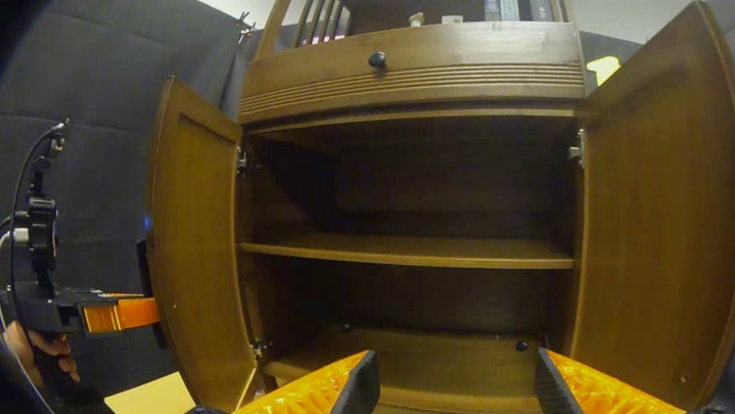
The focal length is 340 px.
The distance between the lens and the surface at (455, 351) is 25.3 inches.
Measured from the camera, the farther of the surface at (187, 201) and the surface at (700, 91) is the surface at (187, 201).
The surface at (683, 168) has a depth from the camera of 5.3 inches.
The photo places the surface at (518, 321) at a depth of 28.1 inches.
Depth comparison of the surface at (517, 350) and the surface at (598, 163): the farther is the surface at (517, 350).
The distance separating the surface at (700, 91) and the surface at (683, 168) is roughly 2.4 inches.
